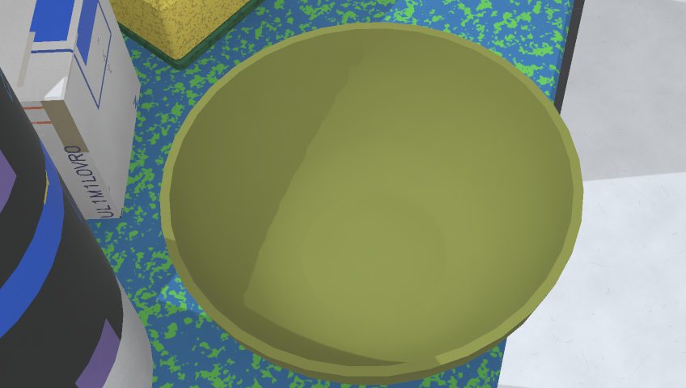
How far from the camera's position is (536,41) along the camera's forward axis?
38.9 centimetres

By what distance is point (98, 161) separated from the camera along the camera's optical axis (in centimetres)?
32.7

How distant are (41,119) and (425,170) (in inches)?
5.34

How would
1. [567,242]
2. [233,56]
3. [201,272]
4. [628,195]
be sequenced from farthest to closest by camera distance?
[628,195], [233,56], [201,272], [567,242]

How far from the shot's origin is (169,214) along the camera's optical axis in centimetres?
29.1

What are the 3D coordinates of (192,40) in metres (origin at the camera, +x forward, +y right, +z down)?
(0.385, -0.061, -0.063)

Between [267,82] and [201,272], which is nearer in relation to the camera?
[201,272]

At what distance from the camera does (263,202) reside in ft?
1.114

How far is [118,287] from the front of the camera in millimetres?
290

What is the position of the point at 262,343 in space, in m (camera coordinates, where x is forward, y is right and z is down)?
(0.266, -0.023, 0.042)

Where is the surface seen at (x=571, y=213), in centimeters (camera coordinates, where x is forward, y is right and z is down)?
(28.3, 6.8, 0.6)

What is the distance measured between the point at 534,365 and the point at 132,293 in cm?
71.7

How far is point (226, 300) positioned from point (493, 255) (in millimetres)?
92

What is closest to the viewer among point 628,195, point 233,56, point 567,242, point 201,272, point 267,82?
point 567,242

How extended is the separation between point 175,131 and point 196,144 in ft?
0.210

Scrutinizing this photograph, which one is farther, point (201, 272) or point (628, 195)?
point (628, 195)

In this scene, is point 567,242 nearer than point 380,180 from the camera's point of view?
Yes

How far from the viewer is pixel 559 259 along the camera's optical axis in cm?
27.5

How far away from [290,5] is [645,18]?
3.064ft

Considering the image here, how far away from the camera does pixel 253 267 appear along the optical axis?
326mm

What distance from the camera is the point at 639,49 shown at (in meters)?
1.204

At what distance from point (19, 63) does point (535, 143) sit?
170mm

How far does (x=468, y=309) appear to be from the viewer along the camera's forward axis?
314 millimetres
